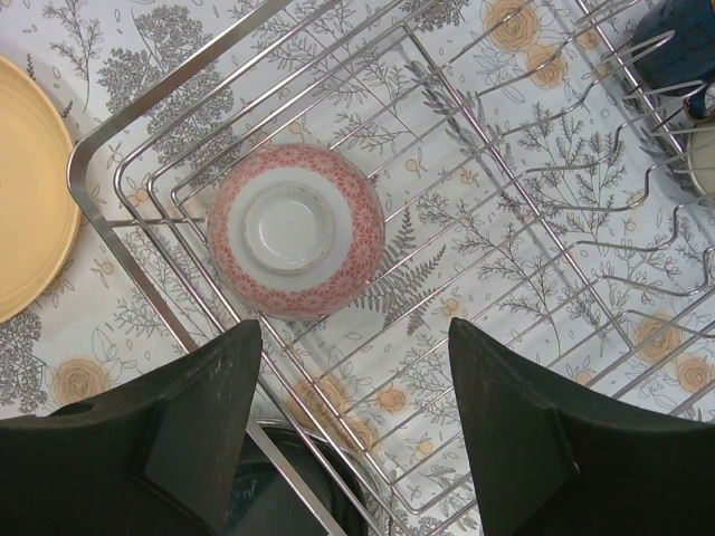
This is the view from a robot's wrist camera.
1. How far must the arm move sideways so the gripper is aligned with the orange plate at <38, 209> (centimetres)? Digits only. Positive means right.
-22.3
2. so is the dark blue mug at <682, 60> left of the tool tip or what
no
3. What lateral offset separates the pink-patterned bowl at <296, 222> from the gripper's fingertips (centimetres)? Digits only. Use signs: + is right.
-3.1
4. How far is it, along the gripper's heading, from the fingertips to the orange plate at <38, 209> (centimetres)? Digits only.
14.7
5. Compute the distance along the gripper's forward axis from the finger tips to the pink-patterned bowl at <296, 222>. Measure in centimetres. Digits only.
8.8
